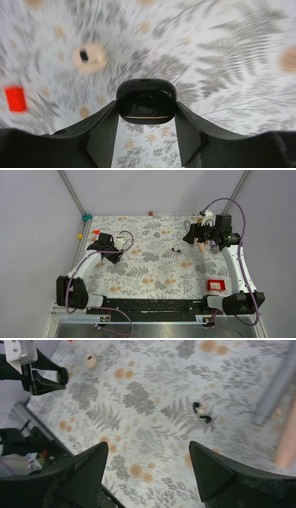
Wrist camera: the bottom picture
From the jaws, how far left or right is the grey cylinder at (275, 385)? Use a full sentence. Answer: To line the gripper up with the grey cylinder at (275, 385), it needs to move 11 inches to the right.
side-to-side offset of the pale-pink cylinder at (288, 434) from fingertips
Use a full sentence. Answer: Seen from the wrist camera, the pale-pink cylinder at (288, 434) is offset from the fingertips by 11 inches to the right.
how far do the fingers have to go forward to get to the grey cylinder at (275, 385)
Use a full sentence. Answer: Along where the gripper points, the separation between its tips and the grey cylinder at (275, 385) is 8 inches.
